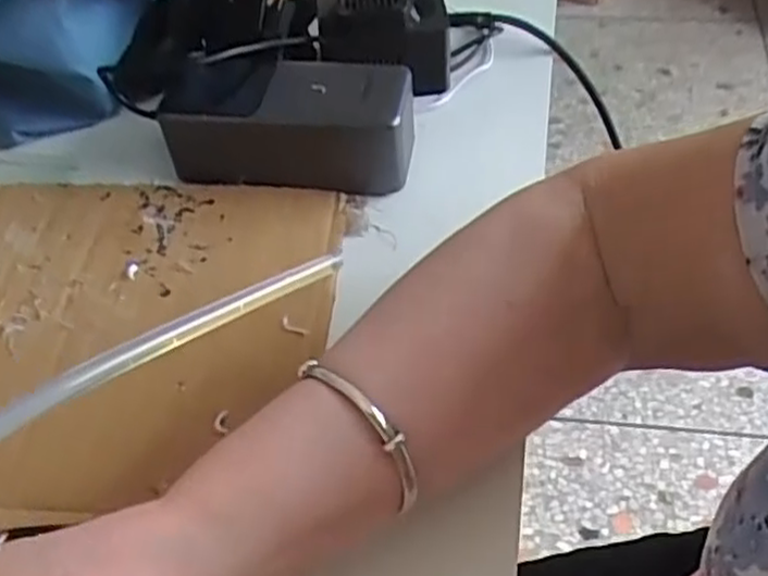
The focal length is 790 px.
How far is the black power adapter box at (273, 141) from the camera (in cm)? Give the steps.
Edges: (157, 117), (414, 132)
Real size ≈ 13.8 cm
Size in the image = √((414 - 157)² + (132 - 117)²) = 257 px
Depth = focal length · real size / size in the image = 790 · 13.8 / 257 = 42.4 cm
